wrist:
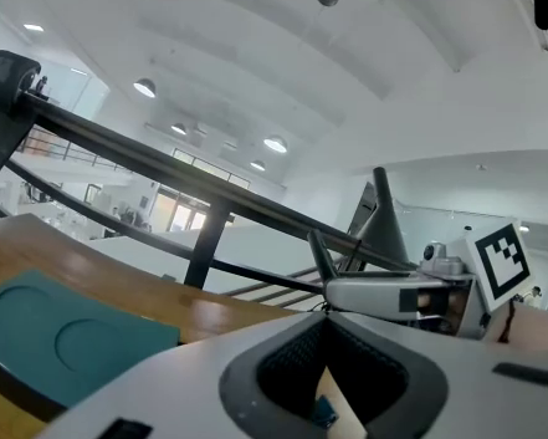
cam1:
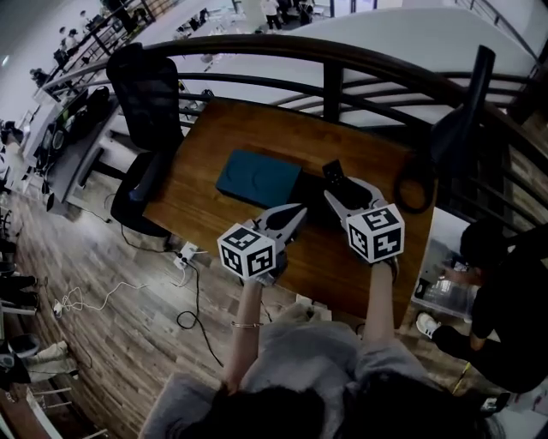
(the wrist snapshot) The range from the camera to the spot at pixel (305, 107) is thirteen feet.
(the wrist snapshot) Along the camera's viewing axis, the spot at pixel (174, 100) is eighteen feet out.
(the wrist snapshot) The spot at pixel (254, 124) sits eighteen feet from the camera.
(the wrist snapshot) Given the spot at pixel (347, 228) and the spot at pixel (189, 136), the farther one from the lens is the spot at pixel (189, 136).
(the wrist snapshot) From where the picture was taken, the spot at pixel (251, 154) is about twenty-one feet away.
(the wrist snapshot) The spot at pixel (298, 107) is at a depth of thirteen feet.
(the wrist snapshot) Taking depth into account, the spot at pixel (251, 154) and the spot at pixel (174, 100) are ten feet apart.
